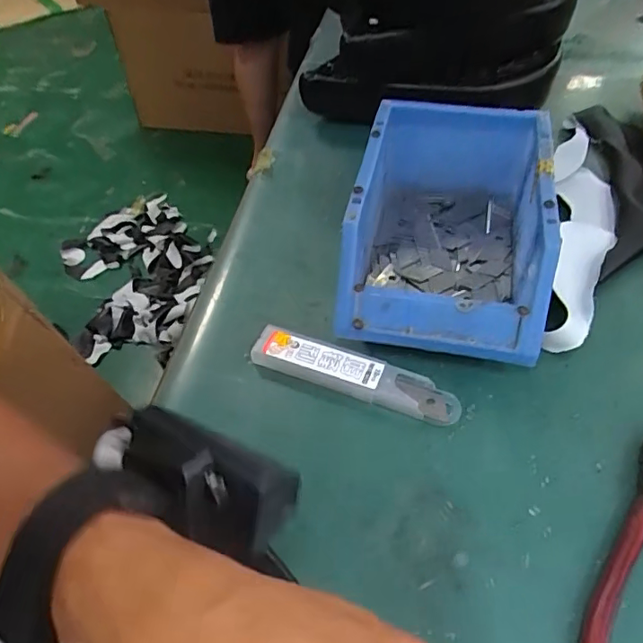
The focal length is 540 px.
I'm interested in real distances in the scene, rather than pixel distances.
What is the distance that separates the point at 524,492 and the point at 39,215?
1.631 metres

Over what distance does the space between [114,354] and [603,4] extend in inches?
44.43

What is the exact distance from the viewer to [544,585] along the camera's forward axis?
0.254 metres

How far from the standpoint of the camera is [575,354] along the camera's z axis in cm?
33.4

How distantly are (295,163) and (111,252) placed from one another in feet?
3.608

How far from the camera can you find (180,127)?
5.450 feet

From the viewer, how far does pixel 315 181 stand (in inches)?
18.68

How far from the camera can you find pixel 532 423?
0.309 metres

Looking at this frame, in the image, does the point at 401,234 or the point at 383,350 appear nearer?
the point at 383,350

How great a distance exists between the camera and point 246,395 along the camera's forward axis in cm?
33.3

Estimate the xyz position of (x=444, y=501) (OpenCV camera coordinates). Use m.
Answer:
(0.064, 0.093, 0.282)

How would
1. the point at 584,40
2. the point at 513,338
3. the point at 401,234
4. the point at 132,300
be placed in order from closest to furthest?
the point at 513,338 → the point at 401,234 → the point at 584,40 → the point at 132,300

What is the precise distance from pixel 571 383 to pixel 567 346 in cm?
2.4

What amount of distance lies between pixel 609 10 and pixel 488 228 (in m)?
0.572

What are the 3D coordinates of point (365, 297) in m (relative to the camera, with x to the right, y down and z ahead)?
(0.026, -0.014, 0.320)

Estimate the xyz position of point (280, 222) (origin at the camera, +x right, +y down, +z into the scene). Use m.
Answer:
(-0.032, -0.079, 0.431)

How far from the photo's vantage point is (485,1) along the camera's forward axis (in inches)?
17.27

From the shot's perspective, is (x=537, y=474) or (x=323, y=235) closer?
(x=537, y=474)

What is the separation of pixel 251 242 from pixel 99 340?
0.989m

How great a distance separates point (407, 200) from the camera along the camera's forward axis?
0.428m

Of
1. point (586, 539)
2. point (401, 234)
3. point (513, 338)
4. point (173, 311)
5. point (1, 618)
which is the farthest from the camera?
point (173, 311)

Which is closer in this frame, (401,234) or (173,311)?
(401,234)

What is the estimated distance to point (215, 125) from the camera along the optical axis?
5.145ft
